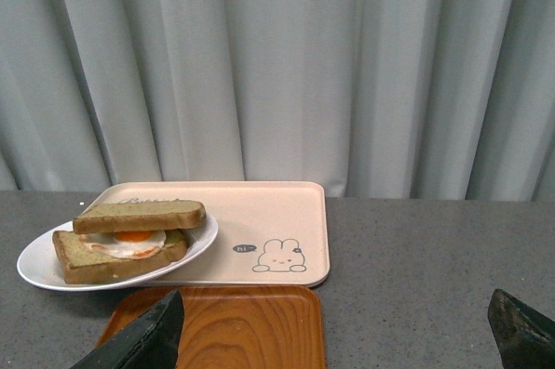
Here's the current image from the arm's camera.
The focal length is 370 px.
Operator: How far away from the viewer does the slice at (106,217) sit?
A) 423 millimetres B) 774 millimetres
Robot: A
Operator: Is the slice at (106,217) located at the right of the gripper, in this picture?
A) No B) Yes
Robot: A
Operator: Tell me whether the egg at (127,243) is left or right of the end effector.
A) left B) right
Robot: A
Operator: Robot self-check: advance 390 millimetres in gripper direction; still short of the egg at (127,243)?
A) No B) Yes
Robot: A
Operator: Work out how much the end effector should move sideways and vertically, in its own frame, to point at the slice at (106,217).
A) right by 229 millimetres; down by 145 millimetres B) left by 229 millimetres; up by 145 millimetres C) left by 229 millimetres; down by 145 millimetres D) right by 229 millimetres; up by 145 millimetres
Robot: C
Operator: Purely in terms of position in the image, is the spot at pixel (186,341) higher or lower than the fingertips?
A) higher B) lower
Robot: B
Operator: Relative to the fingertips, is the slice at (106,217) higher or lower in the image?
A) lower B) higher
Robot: B
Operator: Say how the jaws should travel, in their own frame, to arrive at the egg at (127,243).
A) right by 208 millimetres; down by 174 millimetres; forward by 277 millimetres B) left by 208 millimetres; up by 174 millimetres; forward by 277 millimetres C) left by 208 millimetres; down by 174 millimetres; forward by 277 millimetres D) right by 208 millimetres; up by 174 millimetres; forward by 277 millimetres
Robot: C
